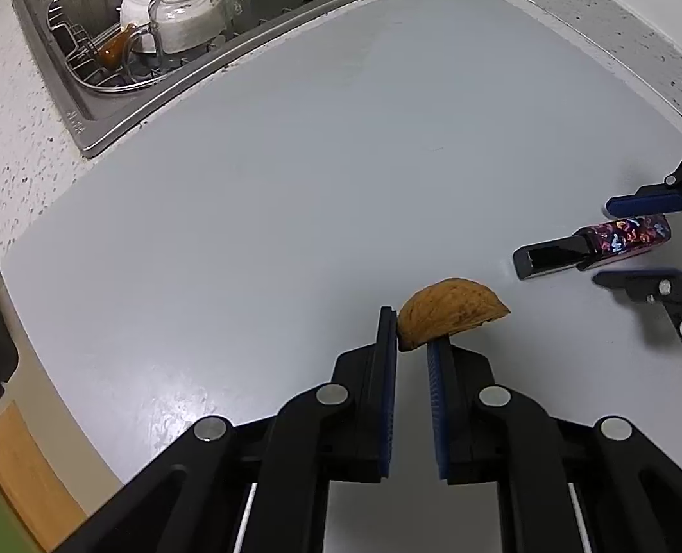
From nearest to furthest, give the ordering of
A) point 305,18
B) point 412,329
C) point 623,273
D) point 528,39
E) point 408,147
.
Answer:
point 412,329
point 623,273
point 408,147
point 305,18
point 528,39

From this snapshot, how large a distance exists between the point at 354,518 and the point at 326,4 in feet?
1.17

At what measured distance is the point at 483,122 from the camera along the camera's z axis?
9.55 inches

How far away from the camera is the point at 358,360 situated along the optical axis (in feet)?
0.33

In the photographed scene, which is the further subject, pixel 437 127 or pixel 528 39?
pixel 528 39

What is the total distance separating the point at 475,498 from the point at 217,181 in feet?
0.70

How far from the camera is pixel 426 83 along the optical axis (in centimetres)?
25.2

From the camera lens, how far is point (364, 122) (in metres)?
0.23

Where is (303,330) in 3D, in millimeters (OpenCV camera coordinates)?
(-18, 26, 186)

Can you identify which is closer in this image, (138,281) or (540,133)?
(138,281)

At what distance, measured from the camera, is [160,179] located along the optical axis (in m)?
0.21

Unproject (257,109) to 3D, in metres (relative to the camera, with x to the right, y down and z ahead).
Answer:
(-0.056, -0.104, 0.232)

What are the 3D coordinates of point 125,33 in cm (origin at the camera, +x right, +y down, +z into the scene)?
(-24.2, -23.9, 31.2)

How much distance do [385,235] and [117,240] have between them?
0.15 m

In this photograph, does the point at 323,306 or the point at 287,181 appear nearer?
the point at 323,306

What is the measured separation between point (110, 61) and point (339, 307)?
0.35 m

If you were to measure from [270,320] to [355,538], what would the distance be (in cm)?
11.1

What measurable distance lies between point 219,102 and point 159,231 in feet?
0.32

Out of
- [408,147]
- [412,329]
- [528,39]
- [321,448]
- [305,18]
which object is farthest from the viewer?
[528,39]

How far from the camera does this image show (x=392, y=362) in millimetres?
98

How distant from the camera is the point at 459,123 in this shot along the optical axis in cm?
24.0

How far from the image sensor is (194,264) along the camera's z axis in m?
0.19

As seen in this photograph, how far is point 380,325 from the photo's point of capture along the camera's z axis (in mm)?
113
